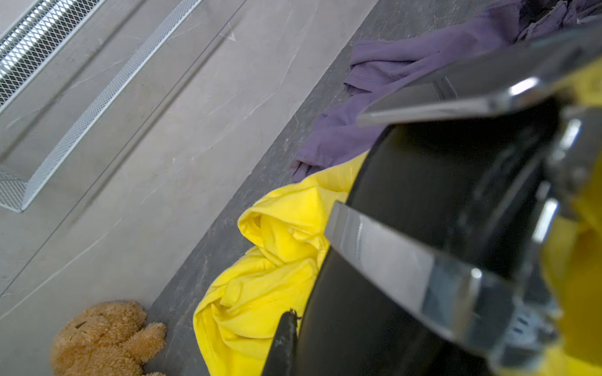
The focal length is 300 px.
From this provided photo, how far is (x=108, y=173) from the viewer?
0.54 m

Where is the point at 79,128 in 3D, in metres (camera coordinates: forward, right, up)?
(0.441, -0.331, 0.085)

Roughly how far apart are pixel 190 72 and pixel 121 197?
0.26 m

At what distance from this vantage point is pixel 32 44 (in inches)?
16.40

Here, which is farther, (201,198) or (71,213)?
(201,198)

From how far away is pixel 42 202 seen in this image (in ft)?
1.67

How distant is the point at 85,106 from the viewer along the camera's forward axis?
1.630 feet

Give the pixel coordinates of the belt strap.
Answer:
(409,230)

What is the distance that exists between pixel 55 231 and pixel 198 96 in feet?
1.09

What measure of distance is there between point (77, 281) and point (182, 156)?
0.937ft

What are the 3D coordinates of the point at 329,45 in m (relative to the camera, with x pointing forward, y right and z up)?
(0.687, 0.068, 0.324)

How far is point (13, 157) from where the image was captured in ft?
1.54

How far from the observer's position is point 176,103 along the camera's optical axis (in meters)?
0.56

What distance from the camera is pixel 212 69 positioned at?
22.76 inches

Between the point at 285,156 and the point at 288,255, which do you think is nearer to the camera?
the point at 288,255

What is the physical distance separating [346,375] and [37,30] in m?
0.58

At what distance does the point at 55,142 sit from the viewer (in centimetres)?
49.0

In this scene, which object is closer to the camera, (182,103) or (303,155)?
(303,155)
